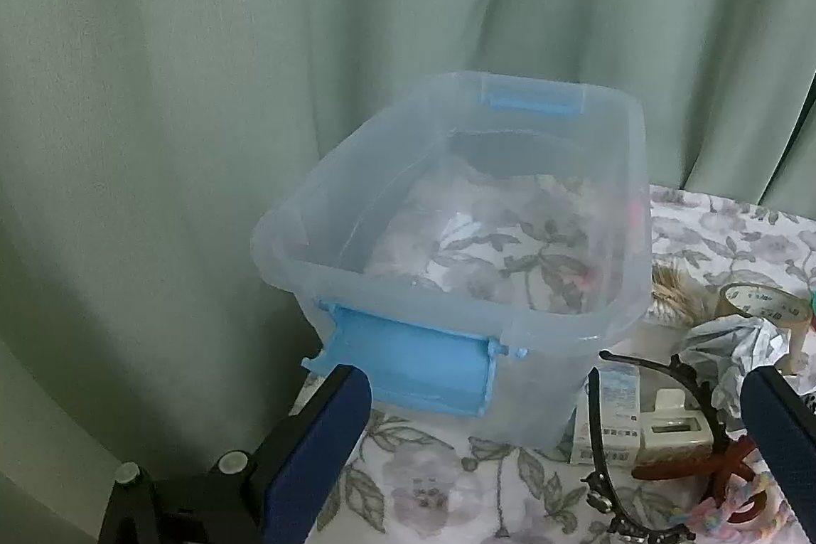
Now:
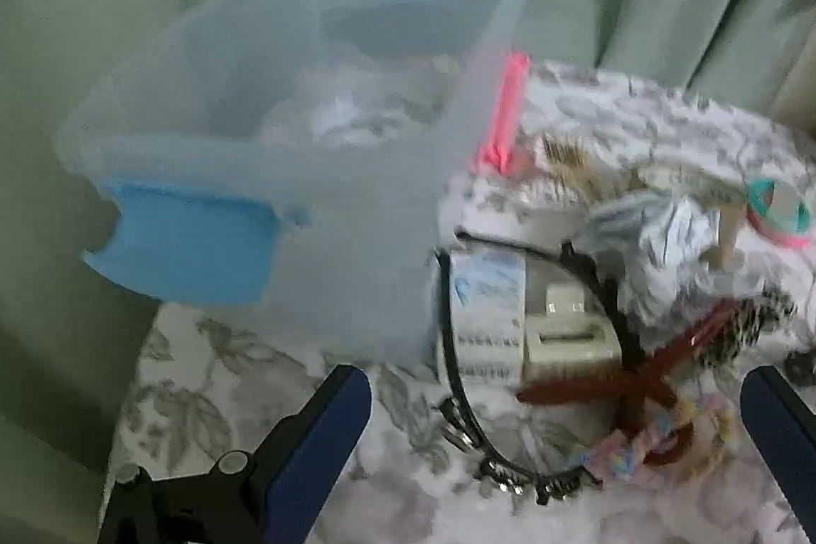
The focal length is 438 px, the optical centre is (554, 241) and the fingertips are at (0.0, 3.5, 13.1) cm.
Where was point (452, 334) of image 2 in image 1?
[599, 429]
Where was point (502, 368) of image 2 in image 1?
[622, 452]
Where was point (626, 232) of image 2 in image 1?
[721, 349]
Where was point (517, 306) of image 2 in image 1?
[635, 405]
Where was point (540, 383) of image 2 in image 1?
[649, 463]
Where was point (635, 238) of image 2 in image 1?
[728, 354]
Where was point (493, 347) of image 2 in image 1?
[617, 436]
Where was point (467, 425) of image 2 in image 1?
[606, 493]
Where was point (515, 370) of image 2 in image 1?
[632, 453]
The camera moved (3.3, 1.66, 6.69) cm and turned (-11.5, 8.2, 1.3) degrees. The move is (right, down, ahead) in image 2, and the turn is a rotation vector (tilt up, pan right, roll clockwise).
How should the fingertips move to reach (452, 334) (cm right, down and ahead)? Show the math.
In image 1: (599, 429)
Lens distortion: too large to triangulate
Depth by eye: about 20.4 cm
Right of the camera: about -4.9 cm
Down from the camera: about 4.5 cm
From the fingertips = (right, down, depth) - fingertips = (-4.9, 4.5, 20.4) - (0.0, 3.5, 13.1) = (-4.9, 1.0, 7.3) cm
Between the fingers? no
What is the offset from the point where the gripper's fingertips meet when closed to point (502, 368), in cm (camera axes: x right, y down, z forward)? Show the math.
In image 1: (622, 452)
Lens distortion: too large to triangulate
Depth by eye: about 20.2 cm
Right of the camera: about -2.5 cm
Down from the camera: about 6.1 cm
From the fingertips = (right, down, depth) - fingertips = (-2.5, 6.1, 20.2) - (0.0, 3.5, 13.1) = (-2.5, 2.6, 7.1) cm
Between the fingers? no
